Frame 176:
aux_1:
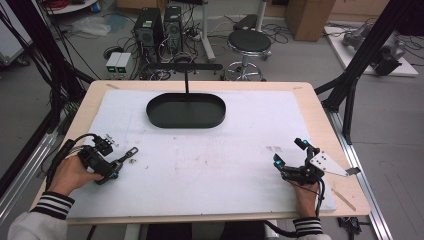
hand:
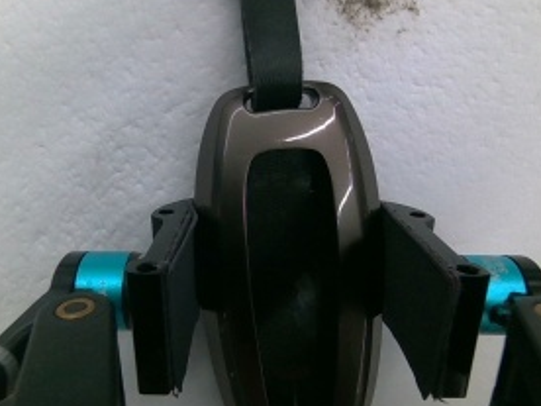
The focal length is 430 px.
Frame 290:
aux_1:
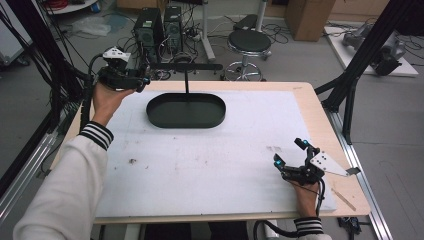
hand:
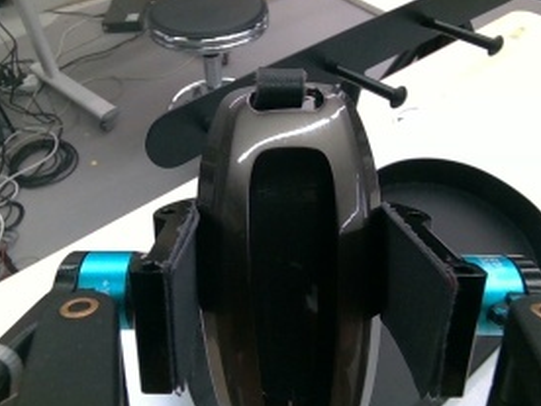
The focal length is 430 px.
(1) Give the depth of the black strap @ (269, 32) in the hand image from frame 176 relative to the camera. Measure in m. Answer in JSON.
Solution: {"value_m": 0.082}
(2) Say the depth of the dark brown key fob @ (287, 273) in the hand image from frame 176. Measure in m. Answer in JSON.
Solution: {"value_m": 0.086}
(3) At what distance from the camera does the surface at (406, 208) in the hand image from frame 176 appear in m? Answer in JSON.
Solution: {"value_m": 0.087}
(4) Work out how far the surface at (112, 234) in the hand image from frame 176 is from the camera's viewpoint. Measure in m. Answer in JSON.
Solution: {"value_m": 0.105}
